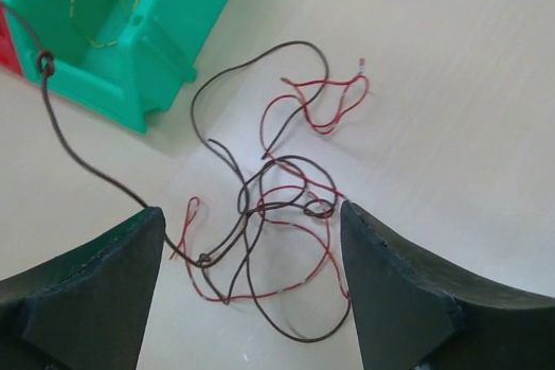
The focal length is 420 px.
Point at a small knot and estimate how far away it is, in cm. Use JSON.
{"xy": [46, 58], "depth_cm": 29.6}
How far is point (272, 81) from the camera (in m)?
0.30
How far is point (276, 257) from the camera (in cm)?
26.0
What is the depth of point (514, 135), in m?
0.24
